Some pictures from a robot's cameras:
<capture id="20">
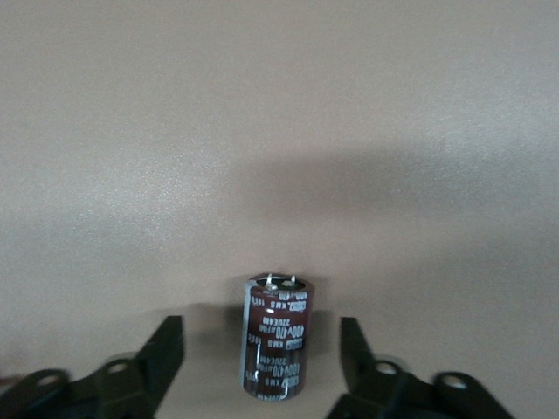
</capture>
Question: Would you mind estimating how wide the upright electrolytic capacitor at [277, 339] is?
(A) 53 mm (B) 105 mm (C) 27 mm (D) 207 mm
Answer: C

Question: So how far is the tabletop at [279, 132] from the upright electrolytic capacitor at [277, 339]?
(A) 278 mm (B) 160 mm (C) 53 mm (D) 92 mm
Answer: D

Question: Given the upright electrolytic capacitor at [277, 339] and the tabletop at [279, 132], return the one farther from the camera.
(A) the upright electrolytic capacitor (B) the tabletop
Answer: B

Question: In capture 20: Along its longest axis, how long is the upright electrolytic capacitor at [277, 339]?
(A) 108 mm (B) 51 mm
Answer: B

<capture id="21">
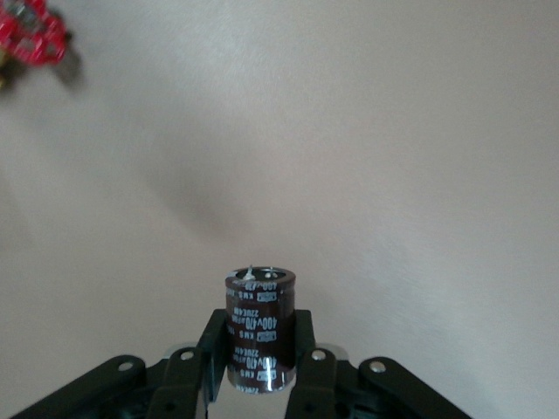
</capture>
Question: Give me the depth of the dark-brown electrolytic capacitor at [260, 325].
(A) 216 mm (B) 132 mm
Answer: B

